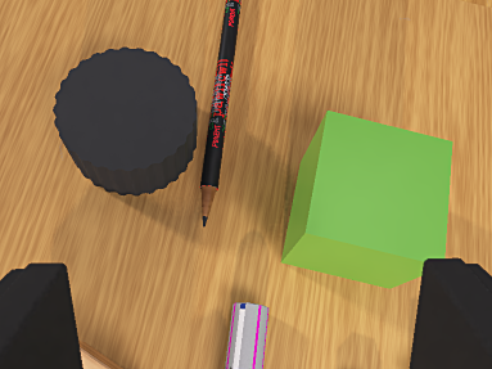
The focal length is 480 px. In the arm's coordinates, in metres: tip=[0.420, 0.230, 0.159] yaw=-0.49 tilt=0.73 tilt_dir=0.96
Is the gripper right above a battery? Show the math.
Battery: pixel (244, 361)
Spot straight below the gripper: (220, 343)
Offset right in the image ≈ 0.007 m
Offset up in the image ≈ -0.007 m
Image right, in the arm's axes = (cos(yaw), sin(yaw)) = (cos(-0.49), sin(-0.49)) = (0.882, -0.471)
Image up, in the arm's axes = (-sin(yaw), cos(yaw)) = (0.471, 0.882)
Move = offset right × image right + offset up × image up = 0.007 × (0.882, -0.471) + (-0.007) × (0.471, 0.882) = (0.003, -0.009) m
Goal = tip + move = (0.420, 0.230) + (0.003, -0.009) = (0.423, 0.221) m
Distance to move = √(0.003² + (-0.009)²) = 0.009 m
Lined up (within 0.02 m)? 0.009 < 0.02, so yes
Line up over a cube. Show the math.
Cube: pixel (369, 202)
Spot straight below the gripper: (220, 343)
Offset right in the image ≈ 0.048 m
Offset up in the image ≈ 0.044 m
Image right, in the arm's axes = (cos(yaw), sin(yaw)) = (cos(-0.49), sin(-0.49)) = (0.882, -0.471)
Image up, in the arm's axes = (-sin(yaw), cos(yaw)) = (0.471, 0.882)
Move = offset right × image right + offset up × image up = 0.048 × (0.882, -0.471) + 0.044 × (0.471, 0.882) = (0.063, 0.016) m
Goal = tip + move = (0.420, 0.230) + (0.063, 0.016) = (0.483, 0.246) m
Distance to move = √(0.063² + 0.016²) = 0.065 m
Lined up before moving (within 0.02 m)? 0.065 ≥ 0.02, so no
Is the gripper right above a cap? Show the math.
Cap: pixel (127, 120)
Spot straight below the gripper: (220, 343)
Offset right in the image ≈ -0.039 m
Offset up in the image ≈ 0.081 m
Image right, in the arm's axes = (cos(yaw), sin(yaw)) = (cos(-0.49), sin(-0.49)) = (0.882, -0.471)
Image up, in the arm's axes = (-sin(yaw), cos(yaw)) = (0.471, 0.882)
Move = offset right × image right + offset up × image up = -0.039 × (0.882, -0.471) + 0.081 × (0.471, 0.882) = (0.004, 0.090) m
Goal = tip + move = (0.420, 0.230) + (0.004, 0.090) = (0.424, 0.320) m
Distance to move = √(0.004² + 0.090²) = 0.090 m
Lined up (within 0.02 m)? 0.090 ≥ 0.02, so no
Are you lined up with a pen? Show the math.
Pen: pixel (221, 93)
Spot straight below the gripper: (220, 343)
Offset right in the image ≈ -0.001 m
Offset up in the image ≈ 0.108 m
Image right, in the arm's axes = (cos(yaw), sin(yaw)) = (cos(-0.49), sin(-0.49)) = (0.882, -0.471)
Image up, in the arm's axes = (-sin(yaw), cos(yaw)) = (0.471, 0.882)
Move = offset right × image right + offset up × image up = -0.001 × (0.882, -0.471) + 0.108 × (0.471, 0.882) = (0.050, 0.096) m
Goal = tip + move = (0.420, 0.230) + (0.050, 0.096) = (0.470, 0.326) m
Distance to move = √(0.050² + 0.096²) = 0.108 m
Lined up (within 0.02 m)? 0.108 ≥ 0.02, so no
